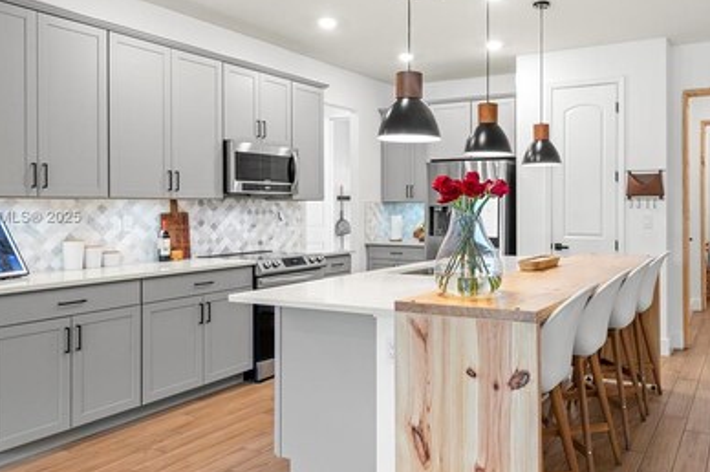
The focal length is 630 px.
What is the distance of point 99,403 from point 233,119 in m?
2.24

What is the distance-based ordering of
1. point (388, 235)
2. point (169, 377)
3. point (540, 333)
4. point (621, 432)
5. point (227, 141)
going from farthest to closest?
point (388, 235), point (227, 141), point (169, 377), point (621, 432), point (540, 333)

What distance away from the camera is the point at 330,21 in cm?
480

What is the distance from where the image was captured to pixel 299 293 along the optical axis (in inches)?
111

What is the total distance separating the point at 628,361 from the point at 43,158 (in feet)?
11.8

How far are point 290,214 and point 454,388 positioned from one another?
3935mm

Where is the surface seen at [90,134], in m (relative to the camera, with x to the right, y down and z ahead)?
(-1.58, -0.62, 4.00)

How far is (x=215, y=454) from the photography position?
3363 millimetres

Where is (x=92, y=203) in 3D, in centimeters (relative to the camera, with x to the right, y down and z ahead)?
(-170, -22, 437)

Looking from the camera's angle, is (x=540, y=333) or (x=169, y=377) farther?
(x=169, y=377)

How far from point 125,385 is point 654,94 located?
179 inches

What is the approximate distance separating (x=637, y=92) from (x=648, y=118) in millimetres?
245

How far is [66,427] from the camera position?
355 centimetres

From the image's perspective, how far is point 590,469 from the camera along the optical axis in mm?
2510

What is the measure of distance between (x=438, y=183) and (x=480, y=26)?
2990 mm

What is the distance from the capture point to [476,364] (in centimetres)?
206

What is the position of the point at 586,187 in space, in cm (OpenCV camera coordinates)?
(212, -44, 550)

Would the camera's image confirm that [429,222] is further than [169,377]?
Yes

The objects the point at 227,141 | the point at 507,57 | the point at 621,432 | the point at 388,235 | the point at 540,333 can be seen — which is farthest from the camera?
the point at 388,235

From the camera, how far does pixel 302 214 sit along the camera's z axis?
6.02 metres

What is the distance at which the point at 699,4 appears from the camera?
414cm

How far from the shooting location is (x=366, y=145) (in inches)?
269

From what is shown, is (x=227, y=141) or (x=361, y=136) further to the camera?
(x=361, y=136)
